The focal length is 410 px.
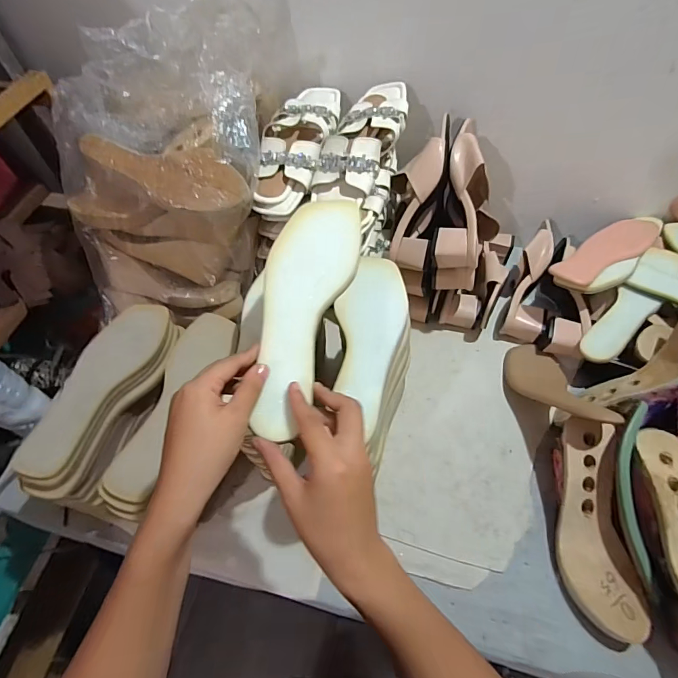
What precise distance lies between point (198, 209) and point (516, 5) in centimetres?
50.1

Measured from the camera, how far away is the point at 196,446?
279 millimetres

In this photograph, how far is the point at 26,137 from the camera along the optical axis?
0.811m

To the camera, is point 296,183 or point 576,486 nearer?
point 576,486

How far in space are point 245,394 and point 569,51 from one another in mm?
645

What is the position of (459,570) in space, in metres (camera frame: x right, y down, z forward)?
(0.152, 0.293, 0.519)

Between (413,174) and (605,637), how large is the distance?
63.2 centimetres

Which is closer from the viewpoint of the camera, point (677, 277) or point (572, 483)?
point (572, 483)

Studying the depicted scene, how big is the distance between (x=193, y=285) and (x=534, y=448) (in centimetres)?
55.6

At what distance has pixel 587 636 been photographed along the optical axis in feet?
1.549

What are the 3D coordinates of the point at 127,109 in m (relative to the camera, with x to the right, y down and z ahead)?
(-0.293, -0.318, 0.568)

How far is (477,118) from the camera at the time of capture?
2.179 ft

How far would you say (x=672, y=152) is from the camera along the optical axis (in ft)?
2.040

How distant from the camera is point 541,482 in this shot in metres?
0.574

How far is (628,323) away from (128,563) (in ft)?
2.241

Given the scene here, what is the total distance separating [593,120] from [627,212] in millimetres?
184

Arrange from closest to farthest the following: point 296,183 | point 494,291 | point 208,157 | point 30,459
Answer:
point 30,459, point 208,157, point 296,183, point 494,291

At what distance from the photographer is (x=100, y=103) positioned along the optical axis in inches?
22.24

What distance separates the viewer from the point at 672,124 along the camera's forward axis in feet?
1.942

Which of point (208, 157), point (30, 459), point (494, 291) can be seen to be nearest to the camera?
point (30, 459)

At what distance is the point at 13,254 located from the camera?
0.752 meters

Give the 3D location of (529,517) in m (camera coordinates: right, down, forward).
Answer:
(0.251, 0.235, 0.540)

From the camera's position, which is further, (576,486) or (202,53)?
(576,486)
